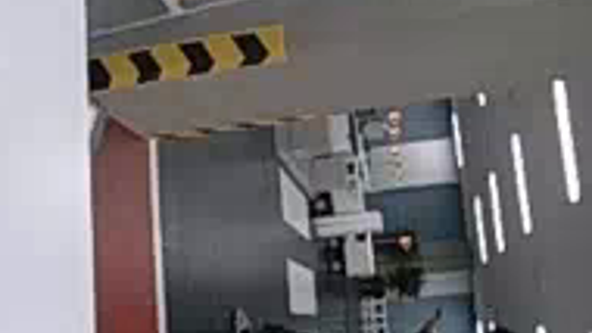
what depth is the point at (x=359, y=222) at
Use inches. approx. 355.1 in
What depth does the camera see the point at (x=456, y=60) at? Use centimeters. approx. 255.9 cm
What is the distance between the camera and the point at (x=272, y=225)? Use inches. approx. 248.4 in
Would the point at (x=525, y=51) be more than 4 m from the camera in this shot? no
